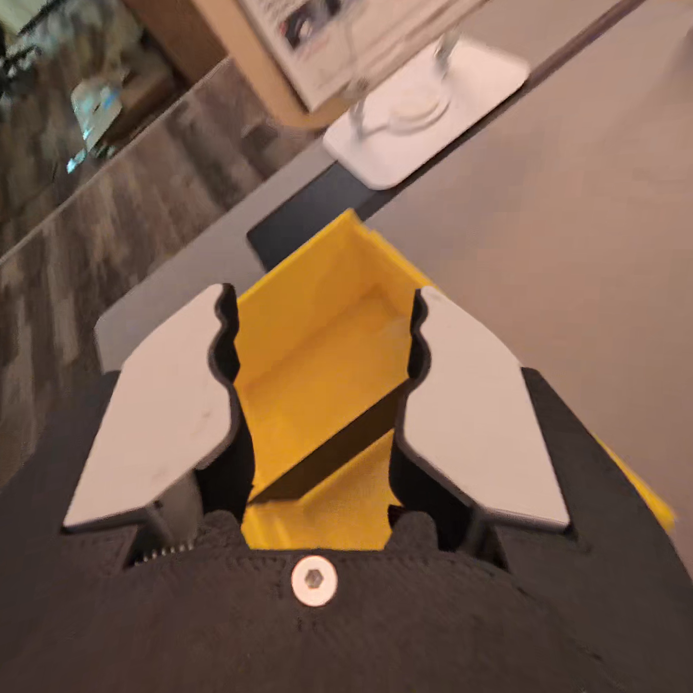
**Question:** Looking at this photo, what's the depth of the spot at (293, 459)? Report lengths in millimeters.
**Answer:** Looks like 372 millimeters.

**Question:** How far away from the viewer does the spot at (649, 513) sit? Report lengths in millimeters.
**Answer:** 66 millimeters, roughly.

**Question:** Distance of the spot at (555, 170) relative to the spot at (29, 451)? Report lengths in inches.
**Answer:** 82.4 inches or so.

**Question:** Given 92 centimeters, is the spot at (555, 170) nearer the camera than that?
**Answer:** yes

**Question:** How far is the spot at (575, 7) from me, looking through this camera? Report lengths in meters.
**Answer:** The spot at (575, 7) sits about 0.444 meters away.

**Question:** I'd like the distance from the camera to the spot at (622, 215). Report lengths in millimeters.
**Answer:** It's roughly 343 millimeters from the lens.

